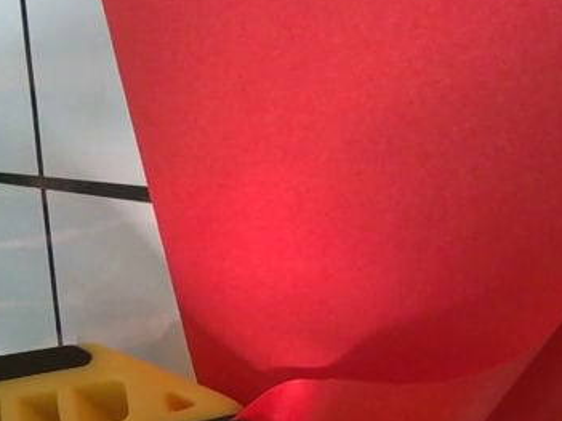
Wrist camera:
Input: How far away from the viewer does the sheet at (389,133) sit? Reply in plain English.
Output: Looks like 9.8 cm.
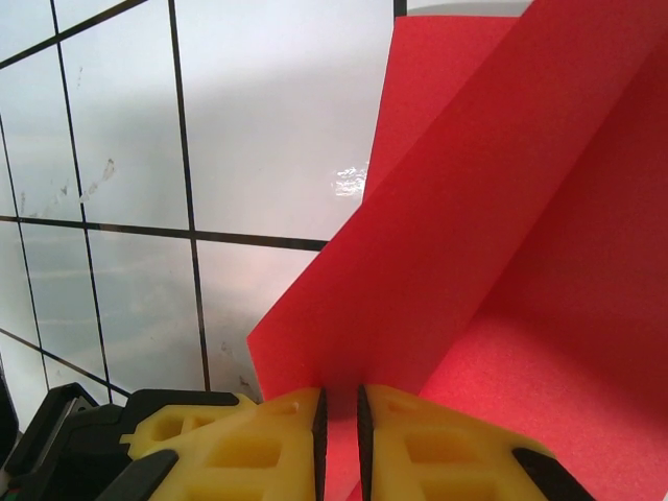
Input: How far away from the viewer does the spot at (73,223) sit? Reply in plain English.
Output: Looks like 24.4 cm.
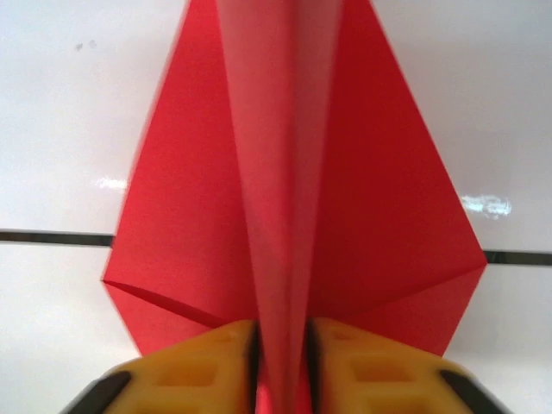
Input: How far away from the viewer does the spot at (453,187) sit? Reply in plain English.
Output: Looks like 9.0 cm.
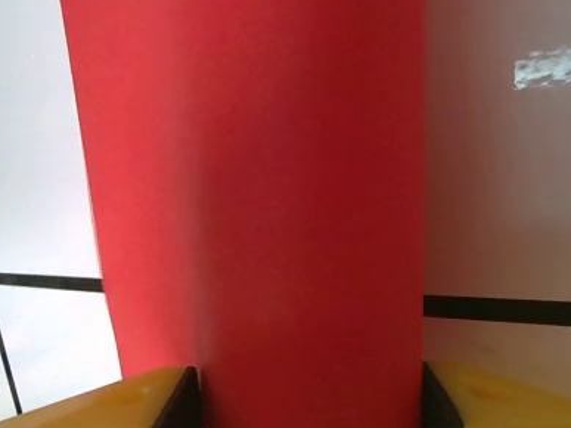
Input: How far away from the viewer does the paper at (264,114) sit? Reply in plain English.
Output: Looks like 7.7 cm.
